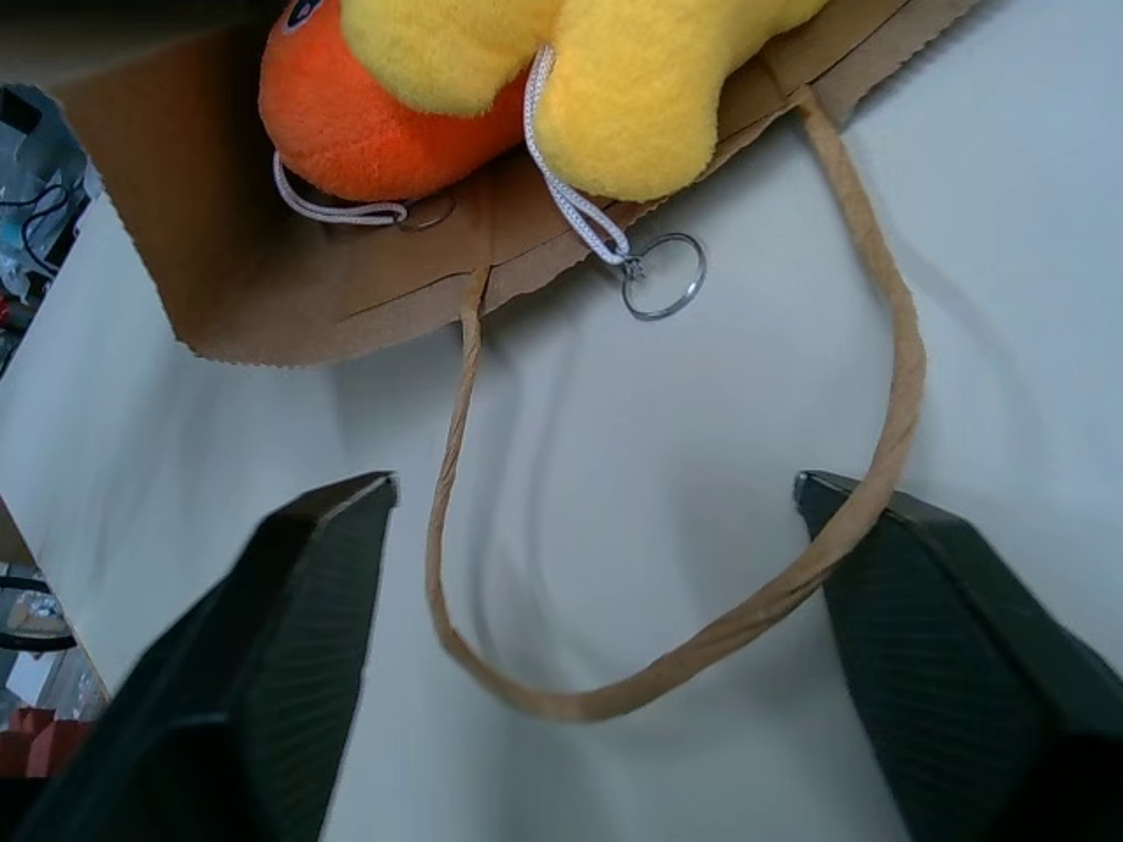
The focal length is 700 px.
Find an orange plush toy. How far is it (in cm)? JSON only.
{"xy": [341, 132], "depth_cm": 15.1}
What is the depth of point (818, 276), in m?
0.118
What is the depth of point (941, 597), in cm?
6.7
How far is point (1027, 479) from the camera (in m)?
0.092
